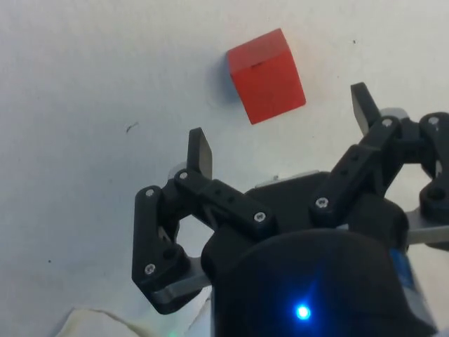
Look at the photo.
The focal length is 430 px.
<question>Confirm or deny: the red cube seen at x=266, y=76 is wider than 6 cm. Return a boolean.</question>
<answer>false</answer>
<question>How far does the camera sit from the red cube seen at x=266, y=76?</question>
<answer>approximately 33.0 cm</answer>
